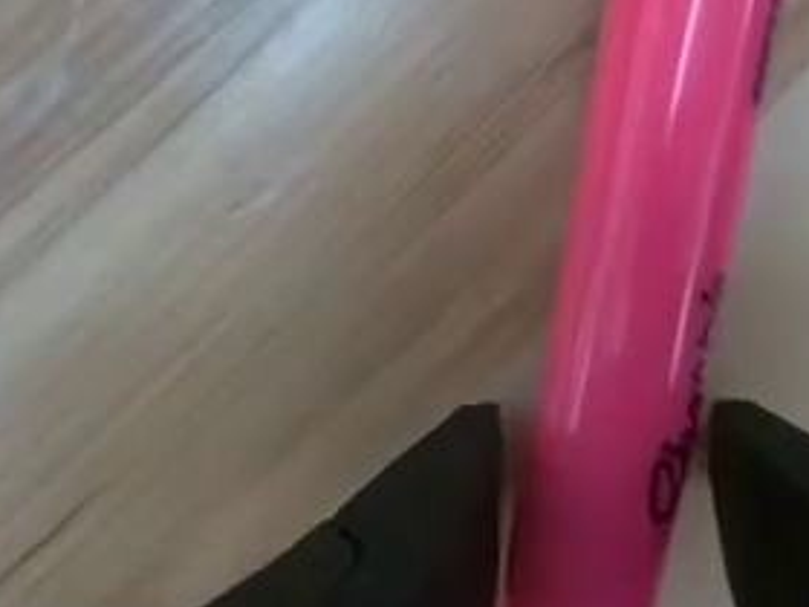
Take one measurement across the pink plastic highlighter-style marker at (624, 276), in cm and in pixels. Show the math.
True size ~ 1.6 cm
Edge pixels: (564, 264), (717, 295)
Size in pixels = sqrt((717 - 564)**2 + (295 - 264)**2) = 156 px
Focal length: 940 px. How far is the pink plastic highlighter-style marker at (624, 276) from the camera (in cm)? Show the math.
Distance = focal length * true size / size in pixels = 940 * 1.6 / 156 = 9.6 cm
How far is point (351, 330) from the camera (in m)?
0.10
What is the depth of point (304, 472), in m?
0.11
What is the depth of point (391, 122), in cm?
10.3
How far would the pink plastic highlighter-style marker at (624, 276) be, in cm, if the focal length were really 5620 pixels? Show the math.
Distance = focal length * true size / size in pixels = 5620 * 1.6 / 156 = 57.6 cm
